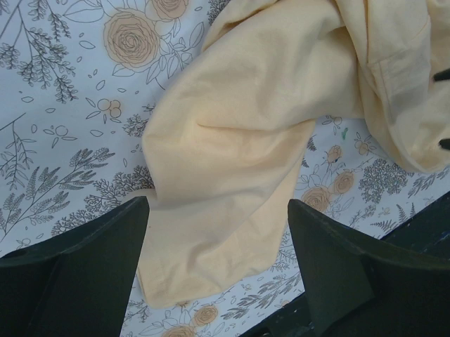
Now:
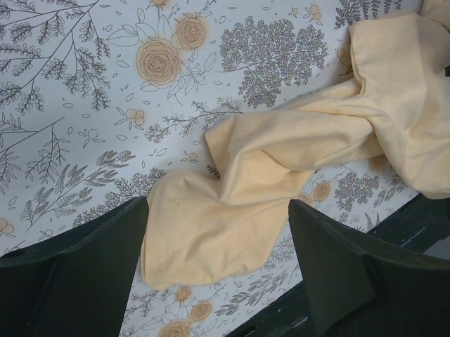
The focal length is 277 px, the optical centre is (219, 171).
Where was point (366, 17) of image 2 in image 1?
out of view
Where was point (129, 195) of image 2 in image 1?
[112, 197]
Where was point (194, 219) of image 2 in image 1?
[187, 223]
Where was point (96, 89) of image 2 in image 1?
[59, 78]
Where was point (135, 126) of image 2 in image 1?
[110, 119]
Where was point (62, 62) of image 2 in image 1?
[12, 47]
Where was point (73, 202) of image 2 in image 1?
[49, 208]
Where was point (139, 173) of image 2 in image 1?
[121, 173]
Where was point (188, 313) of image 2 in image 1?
[191, 318]
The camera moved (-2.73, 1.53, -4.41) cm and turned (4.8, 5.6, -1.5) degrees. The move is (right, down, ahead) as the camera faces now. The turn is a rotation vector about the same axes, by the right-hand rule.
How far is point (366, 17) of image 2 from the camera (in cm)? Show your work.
Match in image 1: out of view, so can't triangulate
Depth by eye ~ 32.0 cm
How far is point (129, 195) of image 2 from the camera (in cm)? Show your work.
Match in image 1: (112, 197)
Lens distortion: small
Corrected for the turn = (112, 197) rotated by (-4.8, -5.6, 1.5) degrees = (77, 219)
Parallax in x = 77 - 129 = -52 px
Pixels from centre = 77 - 219 = -142 px
Depth = (focal length * move right - pixels from centre * move ahead) / parallax = (277 * (-2.73) - (-142) * (-4.41)) / (-52) = (-756.21 - 626.22) / (-52) = -1382.43 / (-52) = 26.6 cm
